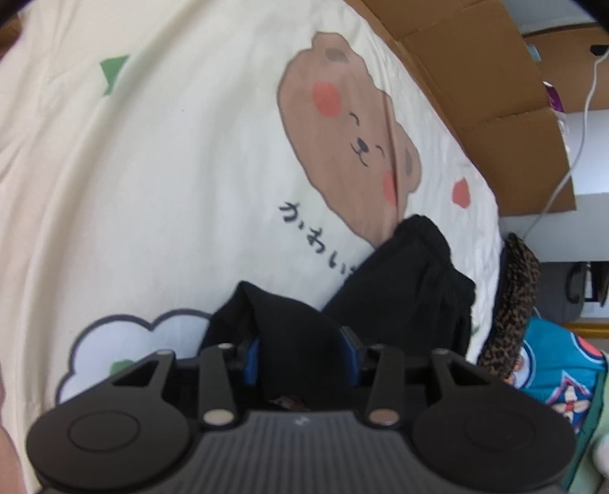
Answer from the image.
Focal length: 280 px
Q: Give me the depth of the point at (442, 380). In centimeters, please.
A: The depth is 7.1 cm.
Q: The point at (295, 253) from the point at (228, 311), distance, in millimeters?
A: Straight line: 67 mm.
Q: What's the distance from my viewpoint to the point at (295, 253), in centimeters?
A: 20.0 cm or so.
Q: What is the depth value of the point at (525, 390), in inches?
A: Approximately 18.5 in.
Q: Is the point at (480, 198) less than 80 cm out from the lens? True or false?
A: True.
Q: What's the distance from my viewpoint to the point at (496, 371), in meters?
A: Its depth is about 0.436 m.
